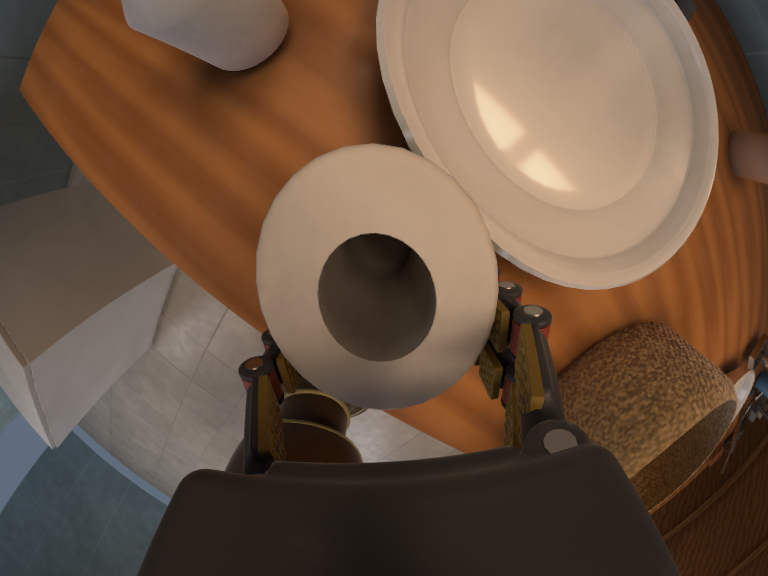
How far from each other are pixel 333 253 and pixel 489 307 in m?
0.07

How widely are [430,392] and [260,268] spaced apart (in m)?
0.08

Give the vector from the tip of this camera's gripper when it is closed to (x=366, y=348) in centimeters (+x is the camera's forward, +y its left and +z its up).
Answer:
(-5.4, 1.0, -1.3)

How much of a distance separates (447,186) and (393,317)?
0.07 metres

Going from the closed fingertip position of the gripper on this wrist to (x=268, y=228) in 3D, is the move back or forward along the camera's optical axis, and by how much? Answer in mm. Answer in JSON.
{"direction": "back", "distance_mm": 79}

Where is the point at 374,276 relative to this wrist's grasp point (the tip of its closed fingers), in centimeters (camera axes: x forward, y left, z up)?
(2.5, 0.9, 1.8)

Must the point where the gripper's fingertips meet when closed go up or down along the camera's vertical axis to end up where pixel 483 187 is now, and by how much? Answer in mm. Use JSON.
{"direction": "up", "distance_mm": 75}

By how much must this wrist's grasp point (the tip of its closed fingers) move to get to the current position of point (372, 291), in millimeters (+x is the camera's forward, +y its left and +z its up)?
(1, 10, 9)

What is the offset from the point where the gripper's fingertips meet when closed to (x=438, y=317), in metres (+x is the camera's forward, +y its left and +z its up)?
(-0.067, -0.016, 0.001)

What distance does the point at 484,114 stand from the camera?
0.17 meters

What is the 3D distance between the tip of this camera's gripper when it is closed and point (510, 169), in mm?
128

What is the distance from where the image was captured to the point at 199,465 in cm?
179.9

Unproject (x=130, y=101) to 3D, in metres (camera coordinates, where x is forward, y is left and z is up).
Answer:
(0.163, 0.232, 0.171)

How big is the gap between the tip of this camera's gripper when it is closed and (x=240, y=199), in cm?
14.3

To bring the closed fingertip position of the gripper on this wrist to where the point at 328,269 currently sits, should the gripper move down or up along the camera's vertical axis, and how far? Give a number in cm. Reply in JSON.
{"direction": "up", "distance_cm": 1.8}

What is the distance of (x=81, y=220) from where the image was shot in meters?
0.77

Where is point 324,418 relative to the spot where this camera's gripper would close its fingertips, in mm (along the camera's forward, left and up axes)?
(651, 181, -379)

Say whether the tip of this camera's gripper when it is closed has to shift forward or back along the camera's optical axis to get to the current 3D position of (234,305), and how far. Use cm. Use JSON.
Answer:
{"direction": "forward", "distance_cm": 7.2}

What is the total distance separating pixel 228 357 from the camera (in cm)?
133.7

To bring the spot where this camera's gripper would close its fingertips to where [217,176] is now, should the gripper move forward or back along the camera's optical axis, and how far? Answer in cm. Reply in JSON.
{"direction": "forward", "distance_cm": 2.9}
